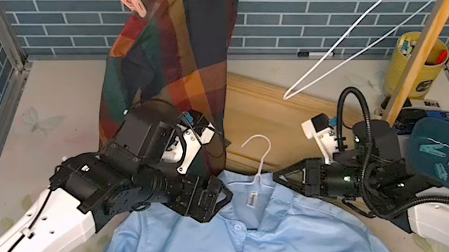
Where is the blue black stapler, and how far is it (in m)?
(404, 125), 1.067 m
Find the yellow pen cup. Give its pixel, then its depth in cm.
(408, 47), 108.3 cm
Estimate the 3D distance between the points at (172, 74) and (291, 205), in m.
0.32
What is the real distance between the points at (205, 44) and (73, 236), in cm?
44.4
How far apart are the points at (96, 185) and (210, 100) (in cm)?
40.6
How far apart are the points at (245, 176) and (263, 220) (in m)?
0.13
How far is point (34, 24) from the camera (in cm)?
118.6
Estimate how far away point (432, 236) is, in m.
0.61
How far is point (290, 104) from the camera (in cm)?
110.3
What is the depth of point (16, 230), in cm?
47.4
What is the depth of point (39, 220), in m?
0.48
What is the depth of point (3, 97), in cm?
120.9
